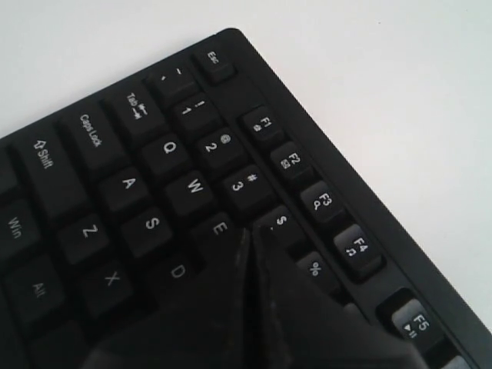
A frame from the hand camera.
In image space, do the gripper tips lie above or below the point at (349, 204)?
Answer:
below
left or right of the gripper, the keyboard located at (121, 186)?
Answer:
left
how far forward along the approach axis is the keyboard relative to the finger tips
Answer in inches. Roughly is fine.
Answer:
1 in
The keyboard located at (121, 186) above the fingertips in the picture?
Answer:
yes
